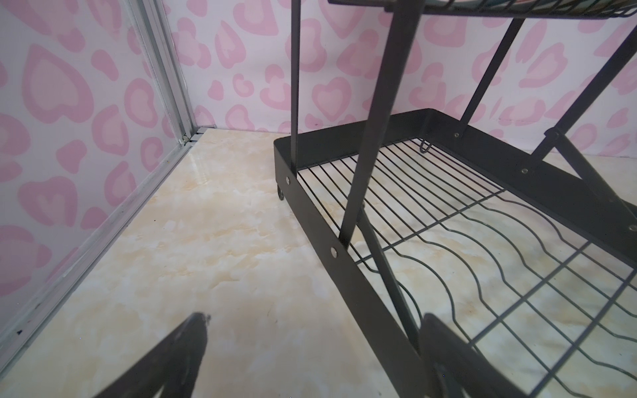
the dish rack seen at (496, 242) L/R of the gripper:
Right.
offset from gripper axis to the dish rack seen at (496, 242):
214 millimetres to the right, then 70 millimetres down.
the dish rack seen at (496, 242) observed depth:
256 millimetres.
